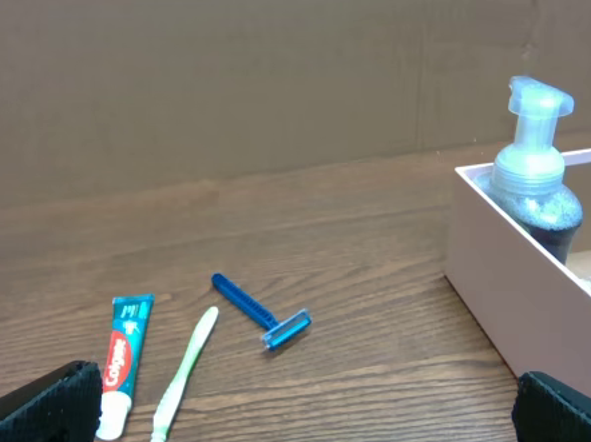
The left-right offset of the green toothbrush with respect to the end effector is 91 millimetres left.
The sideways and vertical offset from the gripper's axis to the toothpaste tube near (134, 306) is 147 millimetres left and 147 millimetres down.
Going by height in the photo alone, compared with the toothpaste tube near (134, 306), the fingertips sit lower.
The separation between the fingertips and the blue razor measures 235 millimetres.
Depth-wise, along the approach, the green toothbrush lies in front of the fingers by 138 millimetres.
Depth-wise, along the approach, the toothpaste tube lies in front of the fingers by 235 millimetres.
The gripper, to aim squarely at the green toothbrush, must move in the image down.
